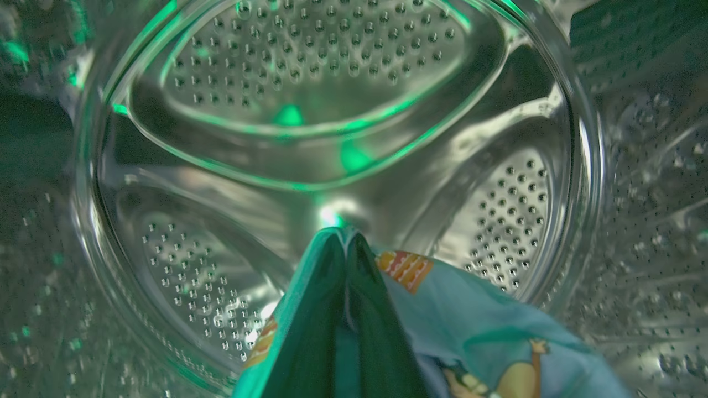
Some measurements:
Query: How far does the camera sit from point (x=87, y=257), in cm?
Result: 23.3 centimeters
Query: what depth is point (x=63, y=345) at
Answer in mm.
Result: 206 millimeters
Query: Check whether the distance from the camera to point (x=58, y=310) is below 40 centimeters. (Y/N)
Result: Y
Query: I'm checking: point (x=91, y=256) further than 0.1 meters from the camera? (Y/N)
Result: Y
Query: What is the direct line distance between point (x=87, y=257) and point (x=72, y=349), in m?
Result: 0.077 meters
